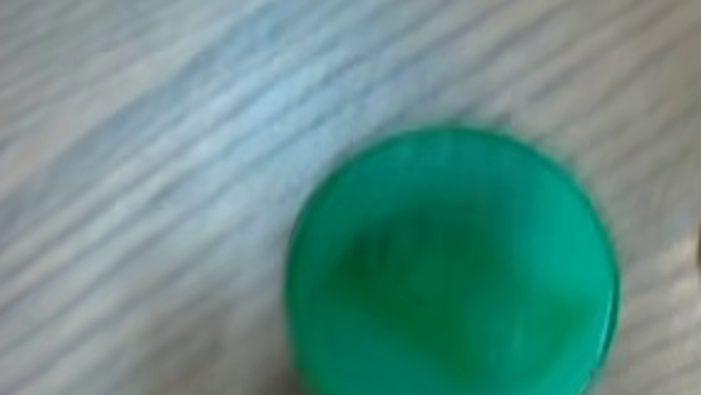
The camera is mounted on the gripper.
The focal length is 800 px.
**closest to cam between the spot at (129, 349) and the spot at (383, 233)?**
the spot at (383, 233)

**Depth to the spot at (571, 75), please.**
about 9.3 inches

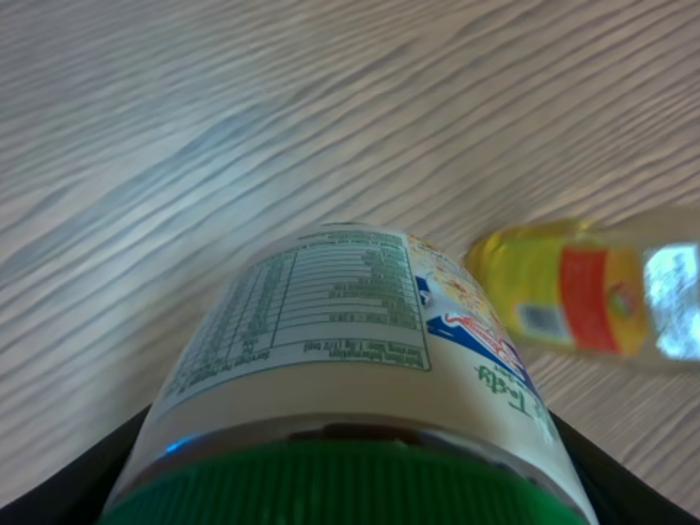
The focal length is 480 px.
**Depth to the spot at (98, 352), please.**
about 8.6 inches

